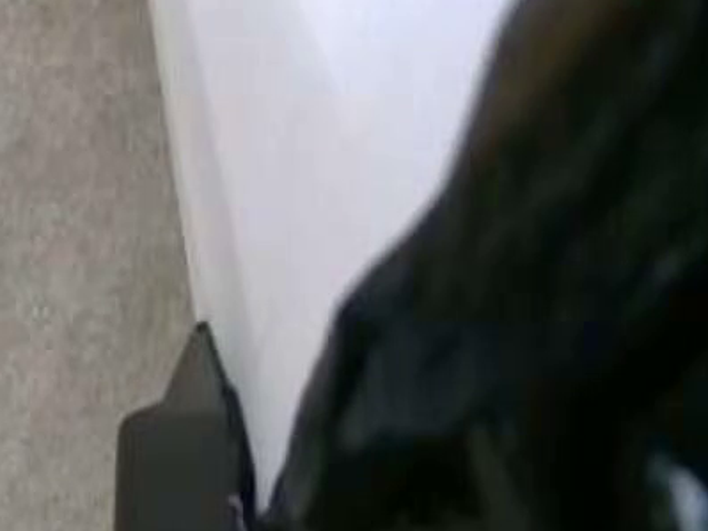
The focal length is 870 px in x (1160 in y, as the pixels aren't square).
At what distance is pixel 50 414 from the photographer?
1.032 feet

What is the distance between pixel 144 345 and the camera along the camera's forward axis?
345 millimetres

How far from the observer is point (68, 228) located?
321 millimetres

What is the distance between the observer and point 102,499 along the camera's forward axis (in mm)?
331

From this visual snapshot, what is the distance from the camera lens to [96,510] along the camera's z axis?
329mm

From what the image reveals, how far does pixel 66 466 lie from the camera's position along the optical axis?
0.319 metres

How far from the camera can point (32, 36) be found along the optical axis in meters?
0.313

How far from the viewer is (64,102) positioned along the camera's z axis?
0.321 metres

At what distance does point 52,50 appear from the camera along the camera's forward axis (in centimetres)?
31.8
